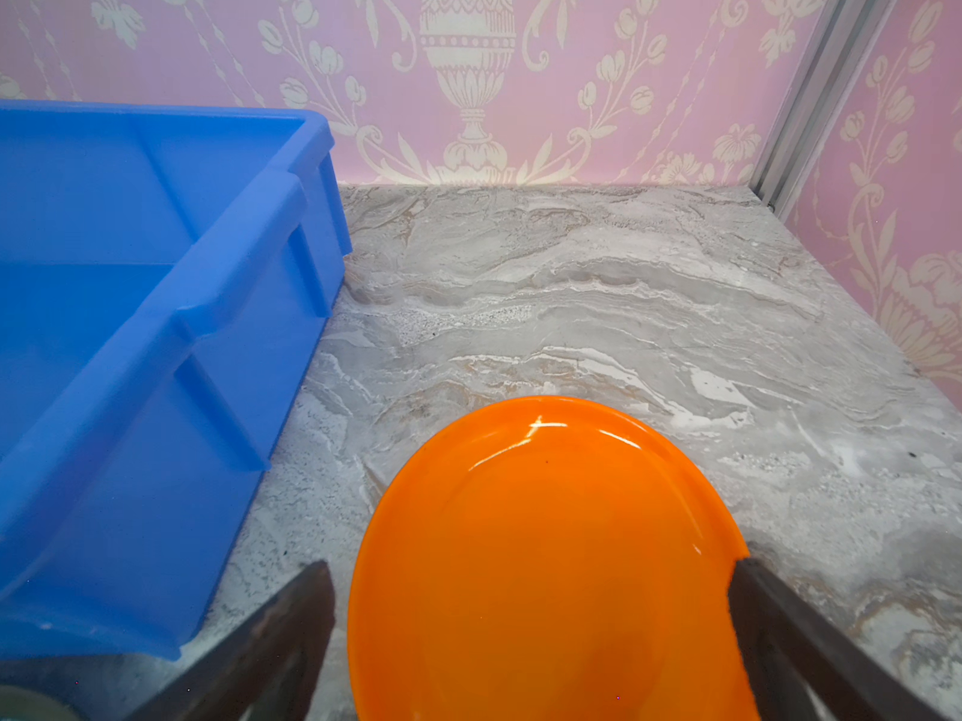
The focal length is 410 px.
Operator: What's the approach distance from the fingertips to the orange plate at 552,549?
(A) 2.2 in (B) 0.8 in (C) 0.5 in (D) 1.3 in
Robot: A
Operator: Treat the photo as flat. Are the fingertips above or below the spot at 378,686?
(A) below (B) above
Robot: B
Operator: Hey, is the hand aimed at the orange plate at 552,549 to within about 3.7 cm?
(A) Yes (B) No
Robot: B
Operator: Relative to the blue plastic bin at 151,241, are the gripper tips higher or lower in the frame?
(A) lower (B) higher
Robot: A
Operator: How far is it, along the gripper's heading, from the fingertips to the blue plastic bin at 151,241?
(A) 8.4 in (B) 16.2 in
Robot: A
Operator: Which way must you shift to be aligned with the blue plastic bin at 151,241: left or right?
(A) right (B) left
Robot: B
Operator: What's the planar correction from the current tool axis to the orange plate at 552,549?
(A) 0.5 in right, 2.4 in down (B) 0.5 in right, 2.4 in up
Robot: A
